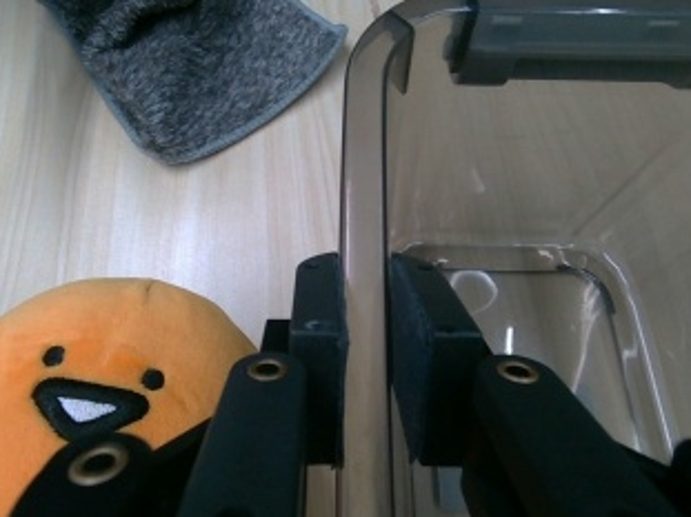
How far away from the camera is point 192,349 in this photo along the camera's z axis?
0.442 feet

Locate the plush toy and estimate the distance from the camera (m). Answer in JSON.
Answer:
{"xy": [12, 424], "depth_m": 0.110}

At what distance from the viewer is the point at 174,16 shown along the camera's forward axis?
0.276 metres

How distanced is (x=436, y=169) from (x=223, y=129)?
0.130 meters

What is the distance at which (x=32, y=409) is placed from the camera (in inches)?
4.40

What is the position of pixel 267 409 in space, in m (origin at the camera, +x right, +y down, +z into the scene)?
(-0.010, 0.019, 0.061)

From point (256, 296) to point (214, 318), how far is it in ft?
0.282

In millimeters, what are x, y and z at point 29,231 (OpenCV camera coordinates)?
(-165, -14, 242)

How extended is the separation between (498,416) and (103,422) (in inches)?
3.76

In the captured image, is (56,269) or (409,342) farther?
(56,269)

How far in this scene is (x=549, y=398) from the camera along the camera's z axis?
64mm

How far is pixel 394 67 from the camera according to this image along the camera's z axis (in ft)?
0.384

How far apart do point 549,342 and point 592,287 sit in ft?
0.123

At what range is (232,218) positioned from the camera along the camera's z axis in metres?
0.251

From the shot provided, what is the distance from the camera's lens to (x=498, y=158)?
0.194 m

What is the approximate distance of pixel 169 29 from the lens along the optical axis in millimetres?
271

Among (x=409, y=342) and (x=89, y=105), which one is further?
(x=89, y=105)

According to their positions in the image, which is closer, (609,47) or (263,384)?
(263,384)
